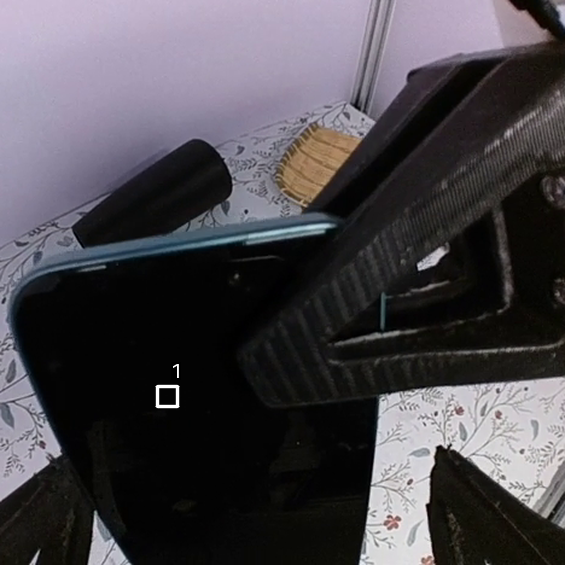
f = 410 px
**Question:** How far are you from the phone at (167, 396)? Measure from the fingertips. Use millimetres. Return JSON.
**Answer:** {"estimate_mm": 37}

